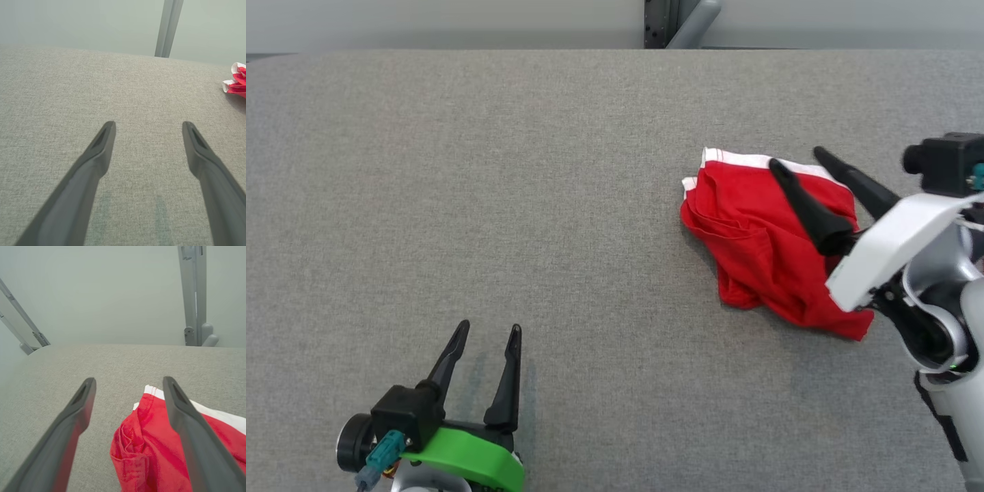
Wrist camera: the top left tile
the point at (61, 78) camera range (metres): 0.273
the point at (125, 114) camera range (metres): 0.220
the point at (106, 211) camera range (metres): 0.143
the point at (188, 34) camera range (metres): 0.637
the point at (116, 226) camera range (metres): 0.137
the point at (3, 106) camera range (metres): 0.221
